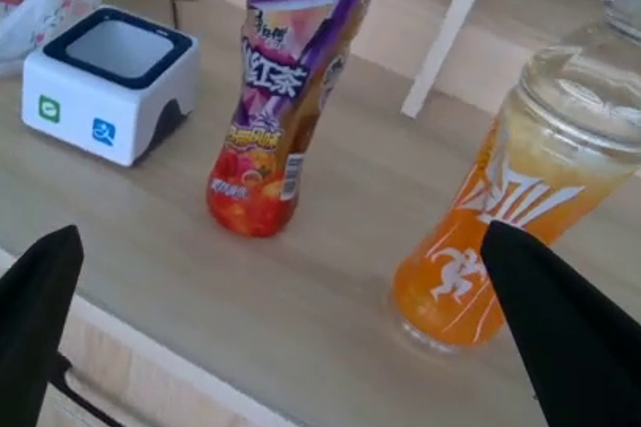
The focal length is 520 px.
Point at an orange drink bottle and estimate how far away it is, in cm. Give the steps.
Position in the image: (536, 175)
Edges: (504, 97), (612, 193)
Apparent span = sqrt((612 - 504)^2 + (193 - 97)^2) = 144 px
Physical span: about 6.3 cm
Distance from the camera = focal length * physical span / apparent span = 520 * 6.3 / 144 = 22.8 cm
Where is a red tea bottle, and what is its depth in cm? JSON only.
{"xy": [274, 104], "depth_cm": 29.4}
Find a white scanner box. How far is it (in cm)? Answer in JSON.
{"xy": [109, 84], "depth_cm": 36.3}
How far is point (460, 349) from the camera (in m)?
0.329
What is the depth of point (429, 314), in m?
0.299
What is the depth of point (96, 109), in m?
0.370
